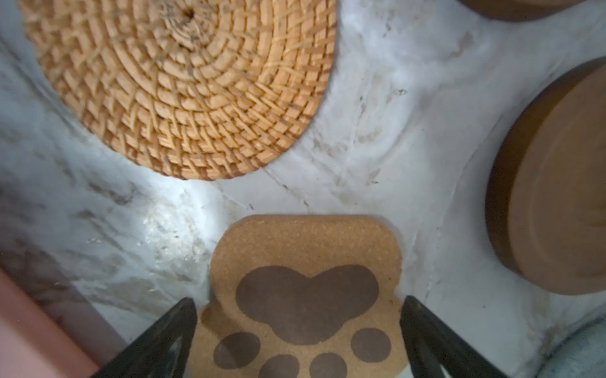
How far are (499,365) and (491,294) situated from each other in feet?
0.17

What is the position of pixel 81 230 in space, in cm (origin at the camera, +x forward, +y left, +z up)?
(9.2, 9.4, -1.8)

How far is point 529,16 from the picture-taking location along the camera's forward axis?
0.08m

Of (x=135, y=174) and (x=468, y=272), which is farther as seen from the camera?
(x=468, y=272)

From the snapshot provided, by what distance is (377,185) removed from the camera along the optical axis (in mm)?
99

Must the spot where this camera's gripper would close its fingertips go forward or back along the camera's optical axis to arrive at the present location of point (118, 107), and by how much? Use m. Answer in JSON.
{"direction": "back", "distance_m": 0.017}

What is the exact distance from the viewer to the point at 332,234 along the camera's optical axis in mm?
96

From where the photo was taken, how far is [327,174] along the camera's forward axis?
0.314ft

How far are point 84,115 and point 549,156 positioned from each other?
0.19 metres

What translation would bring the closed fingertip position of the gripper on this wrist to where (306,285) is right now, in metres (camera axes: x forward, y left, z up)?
(0.005, -0.003, 0.008)

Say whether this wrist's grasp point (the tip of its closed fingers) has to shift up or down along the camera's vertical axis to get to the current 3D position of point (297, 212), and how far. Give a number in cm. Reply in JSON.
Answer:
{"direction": "up", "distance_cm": 4.0}

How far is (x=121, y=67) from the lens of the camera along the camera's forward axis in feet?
0.25

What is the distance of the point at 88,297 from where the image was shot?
10.0 centimetres

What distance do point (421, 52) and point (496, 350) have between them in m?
0.17

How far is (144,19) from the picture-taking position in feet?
0.24

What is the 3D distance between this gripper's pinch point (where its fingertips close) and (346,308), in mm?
26

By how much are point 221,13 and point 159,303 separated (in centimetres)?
12.1

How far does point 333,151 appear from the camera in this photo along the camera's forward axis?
0.09 meters

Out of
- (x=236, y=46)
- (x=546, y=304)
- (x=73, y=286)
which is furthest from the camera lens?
(x=546, y=304)

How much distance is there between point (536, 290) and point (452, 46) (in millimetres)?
136

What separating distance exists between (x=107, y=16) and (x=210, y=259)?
93 millimetres

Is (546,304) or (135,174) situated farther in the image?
(546,304)

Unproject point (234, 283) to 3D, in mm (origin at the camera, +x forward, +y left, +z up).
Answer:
(97, 29, -41)

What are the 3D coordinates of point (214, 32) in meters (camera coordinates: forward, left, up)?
(0.075, 0.030, 0.051)

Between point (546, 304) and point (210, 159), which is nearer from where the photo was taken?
point (210, 159)

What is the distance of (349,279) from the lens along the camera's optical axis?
0.10 m

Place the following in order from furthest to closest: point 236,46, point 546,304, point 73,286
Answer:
1. point 546,304
2. point 73,286
3. point 236,46
